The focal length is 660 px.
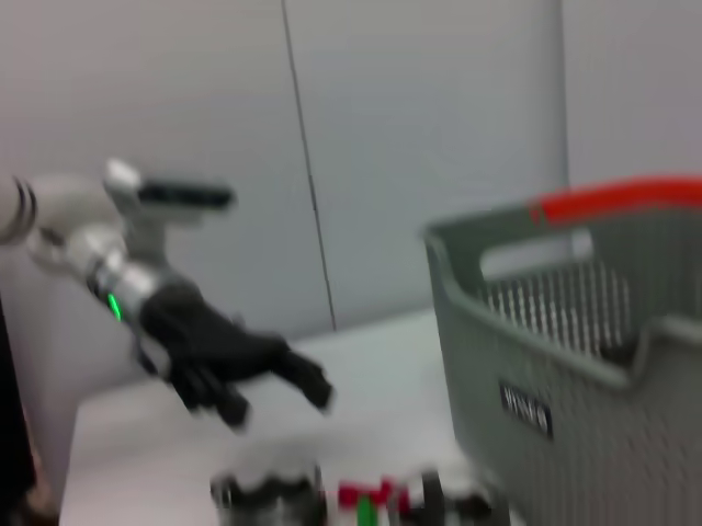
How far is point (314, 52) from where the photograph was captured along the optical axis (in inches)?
32.13

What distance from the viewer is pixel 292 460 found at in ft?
1.91

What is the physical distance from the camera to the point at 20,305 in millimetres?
789

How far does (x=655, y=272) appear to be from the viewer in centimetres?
61.2

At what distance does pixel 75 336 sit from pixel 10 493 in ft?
0.64

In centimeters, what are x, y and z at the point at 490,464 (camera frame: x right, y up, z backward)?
(9.7, -14.5, -48.6)

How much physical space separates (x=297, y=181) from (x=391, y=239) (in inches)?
6.05

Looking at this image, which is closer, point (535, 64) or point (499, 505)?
point (499, 505)

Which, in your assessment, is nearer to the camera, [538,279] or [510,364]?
[510,364]

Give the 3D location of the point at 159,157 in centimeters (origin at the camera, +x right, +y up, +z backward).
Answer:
(-23.6, 12.9, -79.7)

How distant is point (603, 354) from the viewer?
61.5cm

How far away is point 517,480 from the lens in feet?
1.47

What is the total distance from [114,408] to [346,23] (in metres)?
0.53

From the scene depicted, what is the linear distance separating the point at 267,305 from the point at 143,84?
0.31 meters

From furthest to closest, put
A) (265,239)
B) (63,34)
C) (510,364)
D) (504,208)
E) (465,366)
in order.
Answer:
(265,239)
(63,34)
(504,208)
(465,366)
(510,364)

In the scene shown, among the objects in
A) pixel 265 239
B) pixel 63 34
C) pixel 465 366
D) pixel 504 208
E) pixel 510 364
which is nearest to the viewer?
pixel 510 364

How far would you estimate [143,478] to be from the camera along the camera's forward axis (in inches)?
23.48

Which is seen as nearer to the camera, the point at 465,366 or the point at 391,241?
the point at 465,366

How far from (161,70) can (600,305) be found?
21.43 inches

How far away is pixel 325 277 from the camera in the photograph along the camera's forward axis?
2.952 ft

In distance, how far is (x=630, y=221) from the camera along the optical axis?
0.60m

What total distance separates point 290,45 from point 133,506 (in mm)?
539

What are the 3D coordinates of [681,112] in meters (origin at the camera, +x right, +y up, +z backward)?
(0.337, 0.160, -0.700)
